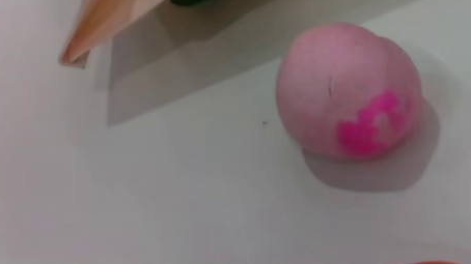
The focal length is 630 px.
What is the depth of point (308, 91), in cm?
26.8
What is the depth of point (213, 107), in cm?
34.9
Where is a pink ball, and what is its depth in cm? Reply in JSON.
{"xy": [350, 90], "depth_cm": 26.1}
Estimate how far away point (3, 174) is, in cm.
37.1
